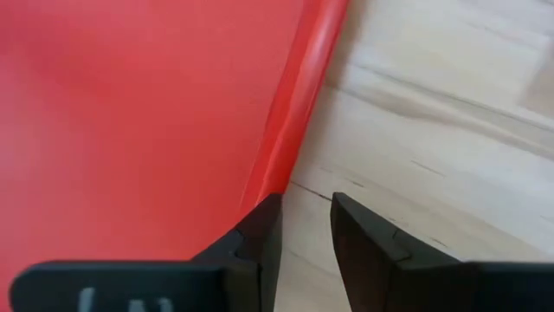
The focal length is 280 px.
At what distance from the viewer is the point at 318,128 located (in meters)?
0.124

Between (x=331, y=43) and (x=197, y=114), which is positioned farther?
(x=197, y=114)

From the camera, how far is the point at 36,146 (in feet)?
0.578

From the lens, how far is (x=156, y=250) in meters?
0.154

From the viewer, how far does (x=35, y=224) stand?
0.181 m

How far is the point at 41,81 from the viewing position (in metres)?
0.171

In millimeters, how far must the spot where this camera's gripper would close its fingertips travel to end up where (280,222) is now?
23

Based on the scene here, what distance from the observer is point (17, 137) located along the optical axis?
0.591ft

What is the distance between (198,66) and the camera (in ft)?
0.455

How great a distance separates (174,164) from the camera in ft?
0.482

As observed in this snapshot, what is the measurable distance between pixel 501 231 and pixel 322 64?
9.5 centimetres

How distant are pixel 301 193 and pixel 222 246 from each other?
0.067 metres

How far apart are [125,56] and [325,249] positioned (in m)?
0.144

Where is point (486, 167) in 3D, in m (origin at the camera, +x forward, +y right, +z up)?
(0.106, 0.078, -0.003)

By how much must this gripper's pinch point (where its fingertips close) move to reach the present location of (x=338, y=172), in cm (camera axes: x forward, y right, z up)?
(1.4, 1.4, 1.3)

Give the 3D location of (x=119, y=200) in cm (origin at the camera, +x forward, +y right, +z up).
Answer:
(16.0, -9.3, -2.4)

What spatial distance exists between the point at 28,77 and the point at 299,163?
0.593ft

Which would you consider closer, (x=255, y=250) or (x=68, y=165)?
(x=255, y=250)

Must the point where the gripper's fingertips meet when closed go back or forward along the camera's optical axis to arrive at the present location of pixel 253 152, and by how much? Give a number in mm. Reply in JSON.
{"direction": "forward", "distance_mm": 24}

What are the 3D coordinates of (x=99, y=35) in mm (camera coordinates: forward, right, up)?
(156, -102, 69)

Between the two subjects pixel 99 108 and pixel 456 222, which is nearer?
pixel 456 222

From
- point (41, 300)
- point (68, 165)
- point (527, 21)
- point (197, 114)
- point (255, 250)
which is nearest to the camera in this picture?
point (41, 300)

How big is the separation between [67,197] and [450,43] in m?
0.219

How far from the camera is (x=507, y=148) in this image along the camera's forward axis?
10.3cm

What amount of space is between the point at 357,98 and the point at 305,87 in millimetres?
22

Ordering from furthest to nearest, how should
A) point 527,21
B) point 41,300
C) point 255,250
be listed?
point 527,21 → point 255,250 → point 41,300

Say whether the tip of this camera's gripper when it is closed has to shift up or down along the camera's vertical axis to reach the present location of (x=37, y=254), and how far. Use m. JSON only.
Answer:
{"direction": "down", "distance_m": 0.044}
